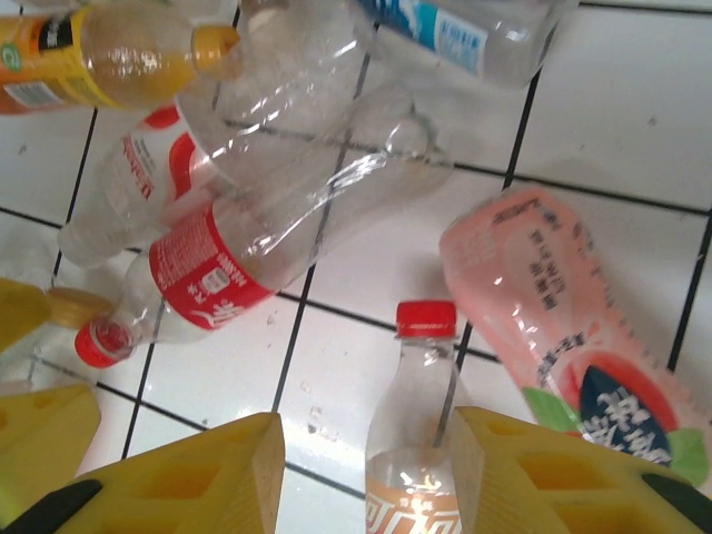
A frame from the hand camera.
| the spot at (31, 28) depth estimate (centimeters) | 26.7 |
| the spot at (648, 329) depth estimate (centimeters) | 22.2 |
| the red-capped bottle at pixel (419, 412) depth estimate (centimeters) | 23.6 |
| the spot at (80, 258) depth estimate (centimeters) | 26.9 |
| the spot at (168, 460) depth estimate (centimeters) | 7.0 |
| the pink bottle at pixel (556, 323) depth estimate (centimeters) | 17.8 |
